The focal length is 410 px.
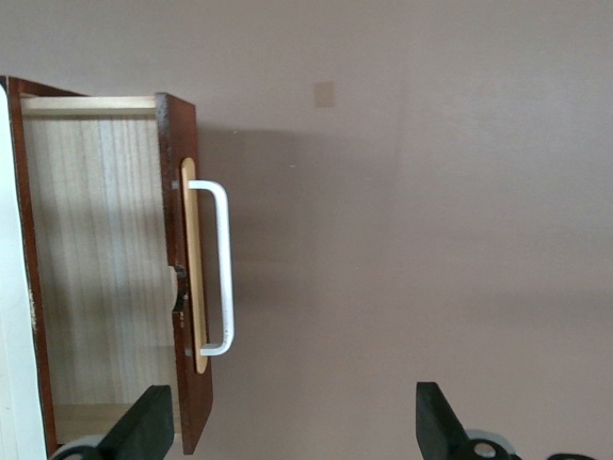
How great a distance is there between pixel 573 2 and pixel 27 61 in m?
0.643

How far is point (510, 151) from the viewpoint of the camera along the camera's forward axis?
19.49 inches

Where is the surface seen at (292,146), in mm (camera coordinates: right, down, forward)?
(-17, -102, 511)

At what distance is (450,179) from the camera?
0.507 m

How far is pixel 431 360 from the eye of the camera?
55.5 centimetres

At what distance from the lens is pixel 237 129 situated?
0.512 metres

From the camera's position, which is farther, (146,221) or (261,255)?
(261,255)

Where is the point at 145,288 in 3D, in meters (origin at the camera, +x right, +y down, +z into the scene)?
(-0.161, 0.059, 0.420)

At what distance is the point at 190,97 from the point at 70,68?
148 mm

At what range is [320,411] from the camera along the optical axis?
22.86 inches

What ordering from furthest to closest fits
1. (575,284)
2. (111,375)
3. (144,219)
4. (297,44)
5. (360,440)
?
(360,440), (575,284), (297,44), (111,375), (144,219)

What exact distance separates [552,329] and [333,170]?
1.186 feet

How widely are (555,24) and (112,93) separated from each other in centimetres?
52.9

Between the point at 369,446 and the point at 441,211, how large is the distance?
353 millimetres

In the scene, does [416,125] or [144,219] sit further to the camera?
[416,125]

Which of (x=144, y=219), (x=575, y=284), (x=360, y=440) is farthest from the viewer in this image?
(x=360, y=440)

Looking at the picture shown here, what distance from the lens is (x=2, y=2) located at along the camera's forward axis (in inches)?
19.75

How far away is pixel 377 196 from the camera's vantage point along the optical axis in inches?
20.34

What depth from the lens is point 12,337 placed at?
1.084 ft

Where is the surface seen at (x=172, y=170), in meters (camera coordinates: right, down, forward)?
(-0.111, -0.049, 0.347)

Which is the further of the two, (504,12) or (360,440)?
(360,440)

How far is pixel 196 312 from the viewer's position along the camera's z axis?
0.391m

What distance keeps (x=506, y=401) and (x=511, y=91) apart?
41.3 centimetres
